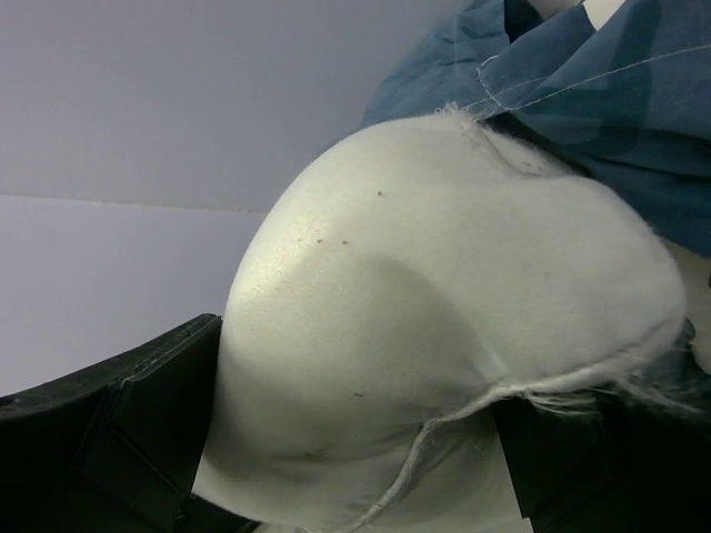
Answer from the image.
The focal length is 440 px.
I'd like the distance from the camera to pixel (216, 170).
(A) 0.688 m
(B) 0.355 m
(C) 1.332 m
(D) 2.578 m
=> (A) 0.688 m
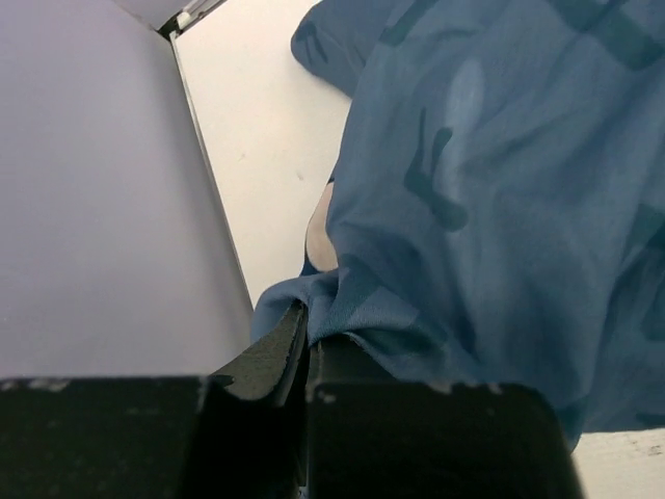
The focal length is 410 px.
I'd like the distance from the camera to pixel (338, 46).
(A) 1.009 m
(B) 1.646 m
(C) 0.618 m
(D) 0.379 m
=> (D) 0.379 m
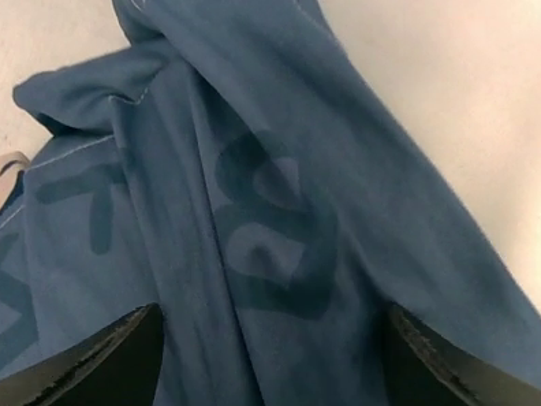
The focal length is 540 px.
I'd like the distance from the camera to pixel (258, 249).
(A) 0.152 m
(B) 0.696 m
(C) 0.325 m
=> (A) 0.152 m
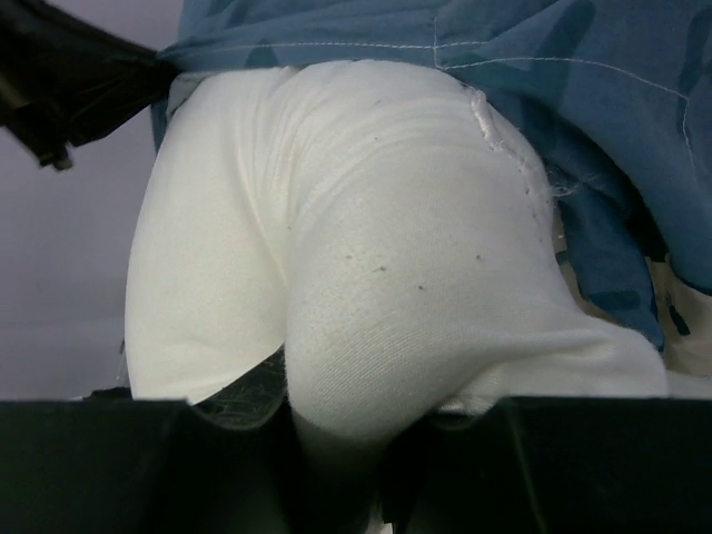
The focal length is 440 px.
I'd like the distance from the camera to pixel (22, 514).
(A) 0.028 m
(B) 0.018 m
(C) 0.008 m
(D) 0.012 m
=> (A) 0.028 m
